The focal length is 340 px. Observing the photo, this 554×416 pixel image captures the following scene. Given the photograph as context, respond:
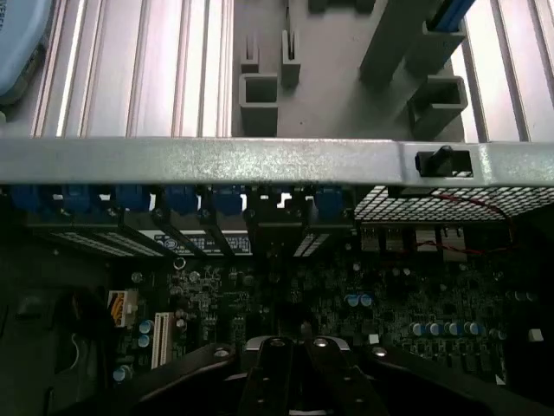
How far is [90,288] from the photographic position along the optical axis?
8.47 inches

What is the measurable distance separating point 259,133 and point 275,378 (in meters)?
0.235

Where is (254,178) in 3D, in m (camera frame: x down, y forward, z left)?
(-0.011, 0.111, 0.007)

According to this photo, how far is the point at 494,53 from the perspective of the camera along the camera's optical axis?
0.335 m

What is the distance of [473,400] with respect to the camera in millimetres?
76

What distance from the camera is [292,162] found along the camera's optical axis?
113mm

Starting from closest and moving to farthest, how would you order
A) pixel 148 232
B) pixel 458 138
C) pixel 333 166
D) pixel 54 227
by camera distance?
1. pixel 333 166
2. pixel 54 227
3. pixel 148 232
4. pixel 458 138

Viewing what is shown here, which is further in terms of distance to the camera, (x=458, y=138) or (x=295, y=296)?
(x=458, y=138)

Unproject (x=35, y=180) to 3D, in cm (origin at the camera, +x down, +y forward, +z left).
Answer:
(-1.0, 10.9, 7.8)

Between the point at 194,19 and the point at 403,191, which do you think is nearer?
the point at 403,191

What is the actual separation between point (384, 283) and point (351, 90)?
17.5 cm

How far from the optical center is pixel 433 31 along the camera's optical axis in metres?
0.284

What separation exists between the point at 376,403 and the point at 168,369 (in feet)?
0.176

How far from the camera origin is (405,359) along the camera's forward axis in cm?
9.8

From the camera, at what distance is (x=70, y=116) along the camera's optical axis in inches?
11.85

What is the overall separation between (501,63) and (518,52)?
0.024m

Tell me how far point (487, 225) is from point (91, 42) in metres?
0.377

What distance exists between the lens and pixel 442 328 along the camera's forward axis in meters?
0.242

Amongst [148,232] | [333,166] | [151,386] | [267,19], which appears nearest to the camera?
[151,386]

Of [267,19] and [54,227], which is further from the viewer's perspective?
[267,19]

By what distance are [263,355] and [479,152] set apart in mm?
99

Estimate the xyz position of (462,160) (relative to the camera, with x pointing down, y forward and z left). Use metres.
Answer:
(-0.018, 0.116, -0.064)

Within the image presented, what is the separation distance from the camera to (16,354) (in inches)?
5.95
